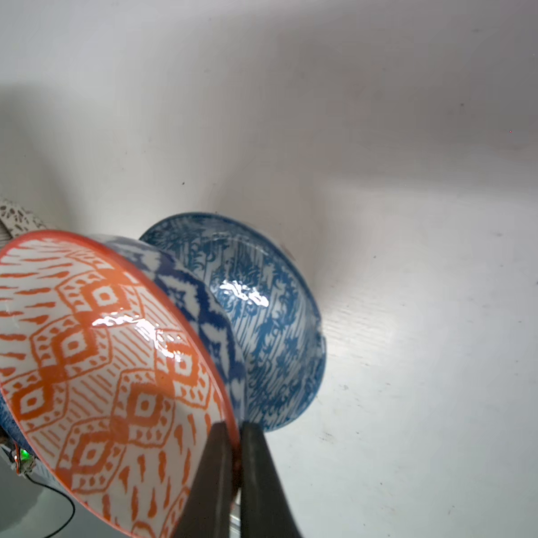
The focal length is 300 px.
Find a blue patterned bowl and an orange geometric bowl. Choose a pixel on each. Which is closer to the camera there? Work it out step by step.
Blue patterned bowl: pixel (246, 270), depth ≈ 13.0 cm
Orange geometric bowl: pixel (112, 387), depth ≈ 15.3 cm
Compare the depths: 13.0 < 15.3
Closer: blue patterned bowl
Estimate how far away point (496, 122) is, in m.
0.128
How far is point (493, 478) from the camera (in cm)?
17.3
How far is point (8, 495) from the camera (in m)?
0.539
